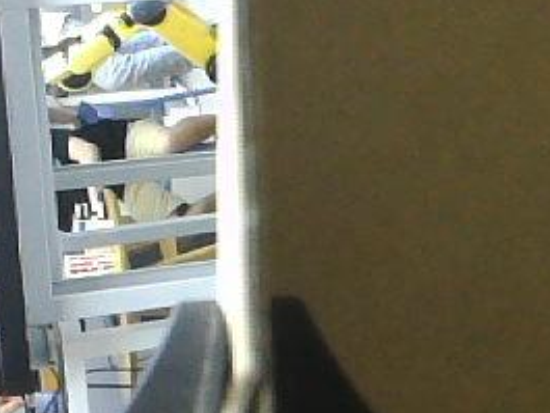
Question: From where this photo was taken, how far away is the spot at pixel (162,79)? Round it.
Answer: 367 cm

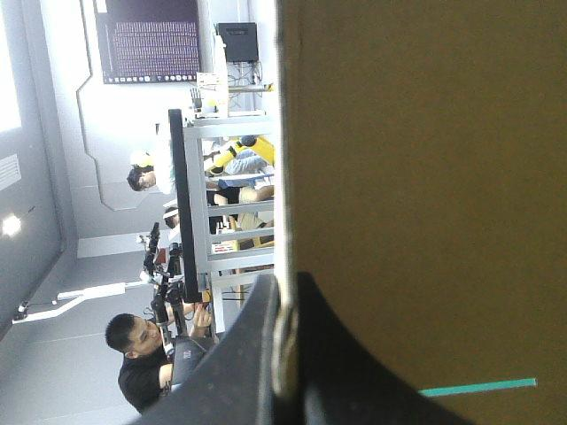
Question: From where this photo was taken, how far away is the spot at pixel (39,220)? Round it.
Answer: 458 cm

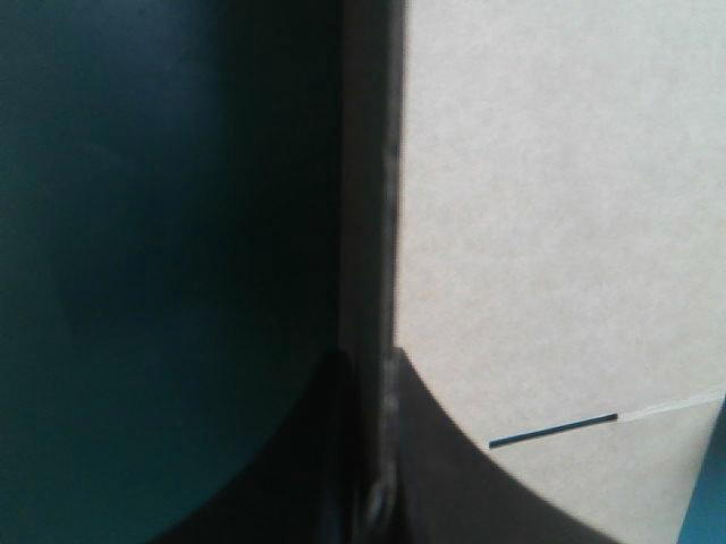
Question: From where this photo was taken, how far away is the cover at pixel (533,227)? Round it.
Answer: 17 cm

